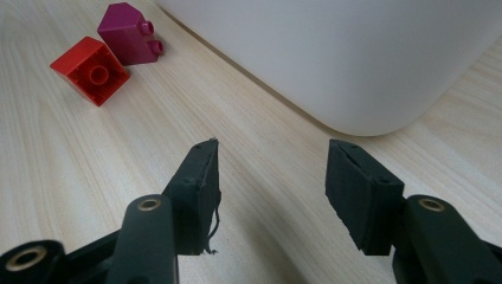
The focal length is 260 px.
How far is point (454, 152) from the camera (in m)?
0.130
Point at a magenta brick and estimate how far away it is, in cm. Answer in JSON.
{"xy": [126, 33], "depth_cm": 17.4}
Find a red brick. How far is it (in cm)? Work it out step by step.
Pixel: (90, 69)
Endpoints: (75, 85), (110, 51)
Size in the image = √((110 − 75)² + (85 − 51)²) = 49 px
Real size ≈ 3.1 cm
Distance = focal length × real size ÷ size in the image = 260 × 3.1 ÷ 49 = 16.4 cm
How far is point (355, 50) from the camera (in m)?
0.092
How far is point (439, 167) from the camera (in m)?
0.127
